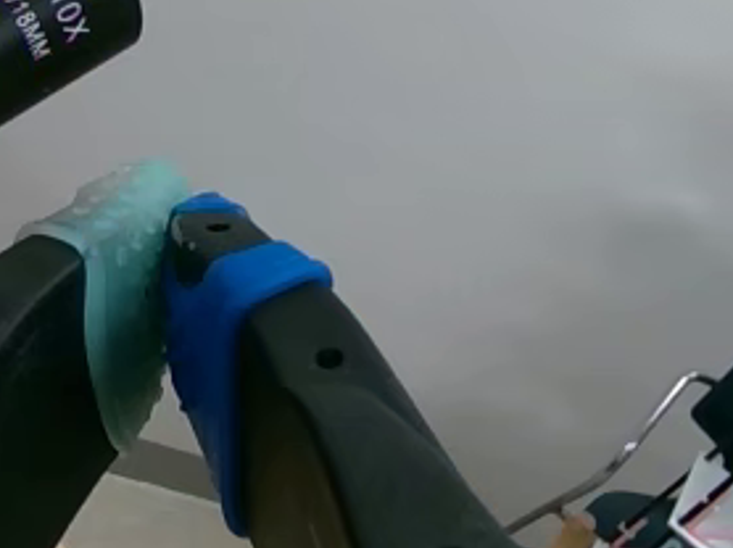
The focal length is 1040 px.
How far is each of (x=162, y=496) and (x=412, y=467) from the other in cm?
156.3

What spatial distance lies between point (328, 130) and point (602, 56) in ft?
0.993

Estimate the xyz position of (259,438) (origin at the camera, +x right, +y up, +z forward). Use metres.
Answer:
(-0.010, -0.015, 0.096)

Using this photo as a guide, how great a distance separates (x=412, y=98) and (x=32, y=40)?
99.5 cm

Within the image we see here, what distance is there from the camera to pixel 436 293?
1304 mm

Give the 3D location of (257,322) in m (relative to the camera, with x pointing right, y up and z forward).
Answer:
(-0.010, -0.004, 0.097)

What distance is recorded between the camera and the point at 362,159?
1182 millimetres

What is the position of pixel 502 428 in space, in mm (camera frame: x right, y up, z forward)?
(178, -205, 1425)

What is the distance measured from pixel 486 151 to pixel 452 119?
0.189ft

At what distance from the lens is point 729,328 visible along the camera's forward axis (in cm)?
129.6

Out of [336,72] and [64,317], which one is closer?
[64,317]

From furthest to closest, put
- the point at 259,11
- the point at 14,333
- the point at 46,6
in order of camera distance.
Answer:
the point at 259,11, the point at 46,6, the point at 14,333

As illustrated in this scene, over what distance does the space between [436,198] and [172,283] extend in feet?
3.629

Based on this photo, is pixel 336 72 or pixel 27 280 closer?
pixel 27 280

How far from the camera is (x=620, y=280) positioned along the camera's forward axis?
4.172 feet

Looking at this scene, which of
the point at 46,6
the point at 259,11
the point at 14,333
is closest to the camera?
the point at 14,333

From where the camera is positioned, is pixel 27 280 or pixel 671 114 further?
pixel 671 114

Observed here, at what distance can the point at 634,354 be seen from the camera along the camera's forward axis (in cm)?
133.6

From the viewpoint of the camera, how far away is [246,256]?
0.347 feet

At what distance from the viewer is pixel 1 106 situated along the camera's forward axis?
15.2cm

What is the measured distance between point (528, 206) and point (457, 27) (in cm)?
24.5

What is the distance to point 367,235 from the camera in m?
1.254

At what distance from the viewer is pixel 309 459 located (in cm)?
8.1
